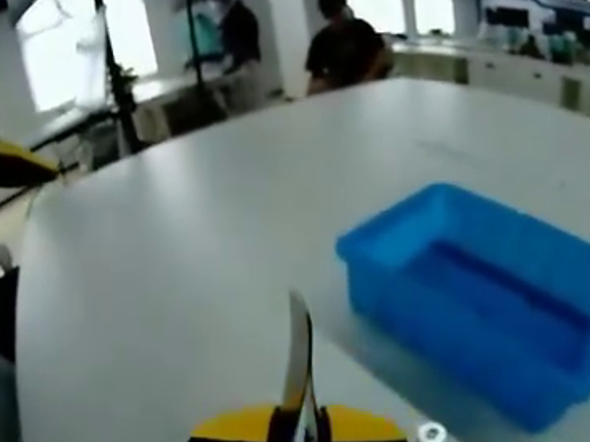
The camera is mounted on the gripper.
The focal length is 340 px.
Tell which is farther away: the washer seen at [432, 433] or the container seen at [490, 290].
container
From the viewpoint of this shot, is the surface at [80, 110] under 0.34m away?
no
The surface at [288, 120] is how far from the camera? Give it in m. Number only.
0.702
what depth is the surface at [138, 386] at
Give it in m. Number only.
0.188
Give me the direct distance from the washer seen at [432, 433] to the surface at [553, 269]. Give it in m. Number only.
0.143
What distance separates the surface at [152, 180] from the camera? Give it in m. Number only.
0.508
